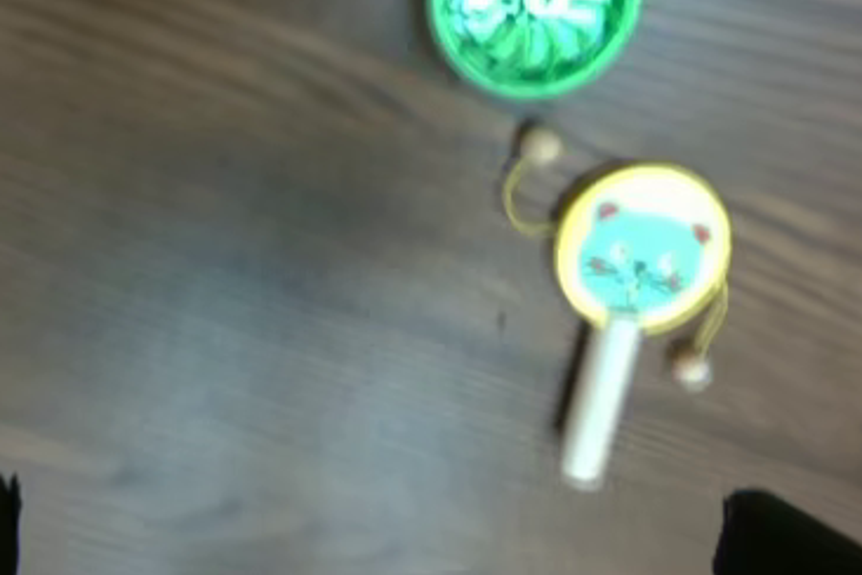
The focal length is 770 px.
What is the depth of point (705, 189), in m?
0.22
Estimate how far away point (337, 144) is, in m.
0.22
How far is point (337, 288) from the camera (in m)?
0.24
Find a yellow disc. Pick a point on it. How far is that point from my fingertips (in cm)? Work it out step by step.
Where the fingertips would meet: pixel (366, 513), depth ~ 9.5 cm
Yellow disc: pixel (644, 227), depth ~ 21.9 cm
Ahead = object depth - fingertip depth = 21.9 - 9.5 = 12.4 cm
Right of the fingertips ~ 7.8 cm
Down from the fingertips ~ -3.8 cm
Straight-line distance = sqrt(ahead**2 + right**2 + down**2) = sqrt(12.4**2 + 7.8**2 + (-3.8)**2) = 15.1 cm
